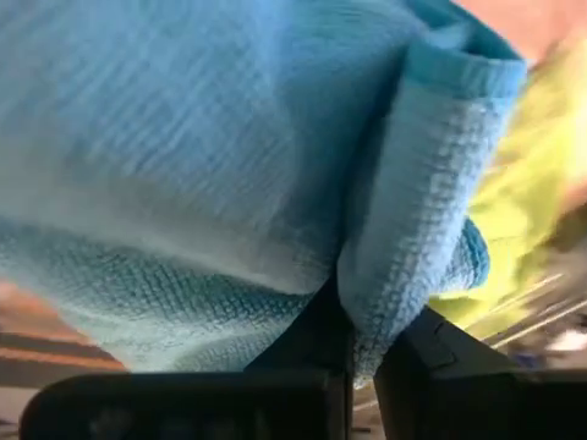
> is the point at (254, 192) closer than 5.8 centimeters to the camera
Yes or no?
No
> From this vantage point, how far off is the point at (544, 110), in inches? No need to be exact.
7
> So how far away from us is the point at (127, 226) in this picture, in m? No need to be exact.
0.09
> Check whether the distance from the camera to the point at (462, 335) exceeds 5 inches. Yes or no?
No
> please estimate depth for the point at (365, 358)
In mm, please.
79
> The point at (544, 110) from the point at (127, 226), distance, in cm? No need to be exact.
20
